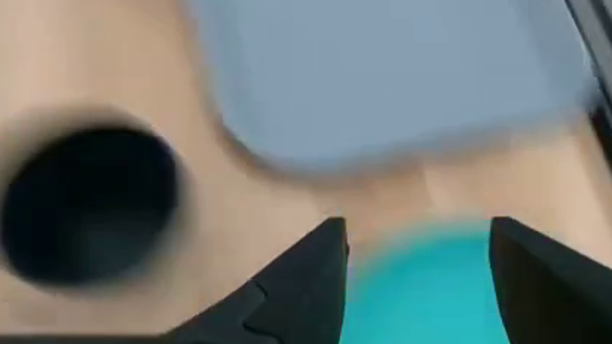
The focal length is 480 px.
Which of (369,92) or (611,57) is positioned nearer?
(369,92)

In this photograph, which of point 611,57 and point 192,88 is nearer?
point 192,88

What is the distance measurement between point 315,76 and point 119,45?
0.471ft

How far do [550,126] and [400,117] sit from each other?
0.504 feet

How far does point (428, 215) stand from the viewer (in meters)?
0.368

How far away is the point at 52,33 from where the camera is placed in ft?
1.148

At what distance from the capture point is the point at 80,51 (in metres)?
0.350

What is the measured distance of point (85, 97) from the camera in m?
0.340

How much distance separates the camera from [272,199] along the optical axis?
0.346 metres

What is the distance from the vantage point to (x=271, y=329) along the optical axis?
6.3cm

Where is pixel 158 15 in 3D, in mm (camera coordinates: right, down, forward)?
(-109, -118, 374)

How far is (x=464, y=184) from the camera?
0.384 meters

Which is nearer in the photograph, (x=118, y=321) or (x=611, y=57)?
(x=118, y=321)

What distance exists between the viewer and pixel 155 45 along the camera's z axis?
36.5cm

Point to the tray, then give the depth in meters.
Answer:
(366, 33), 0.412 meters

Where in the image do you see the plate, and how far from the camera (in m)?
[427, 335], 0.335 m

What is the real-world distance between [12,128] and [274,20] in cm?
19.8

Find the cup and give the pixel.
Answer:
(91, 202)

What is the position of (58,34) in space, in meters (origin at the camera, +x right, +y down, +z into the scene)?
(-0.169, -0.095, 0.351)

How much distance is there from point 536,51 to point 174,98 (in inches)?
13.42
